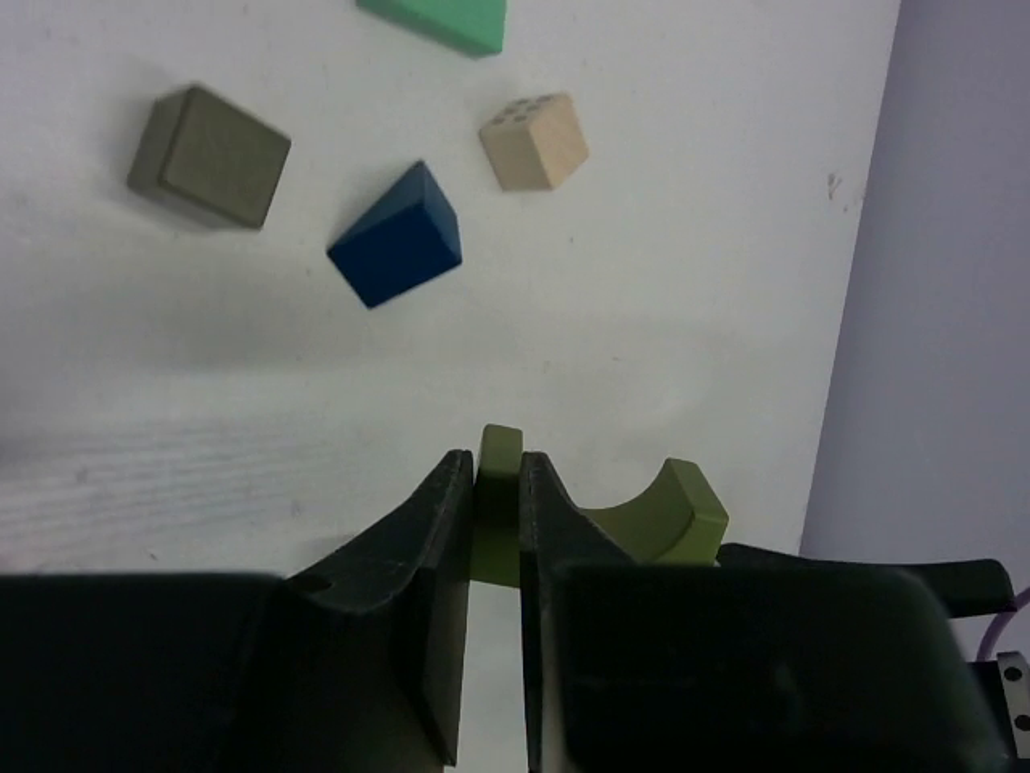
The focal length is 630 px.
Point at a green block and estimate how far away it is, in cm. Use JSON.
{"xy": [467, 24], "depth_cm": 23.4}
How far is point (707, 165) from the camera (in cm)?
40.4
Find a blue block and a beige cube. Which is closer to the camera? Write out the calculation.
Blue block: at (406, 240), depth ≈ 22.6 cm
Beige cube: at (535, 144), depth ≈ 25.3 cm
Comparison: 22.6 < 25.3
Closer to the camera: blue block
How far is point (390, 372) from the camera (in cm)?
25.6
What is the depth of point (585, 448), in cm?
36.2
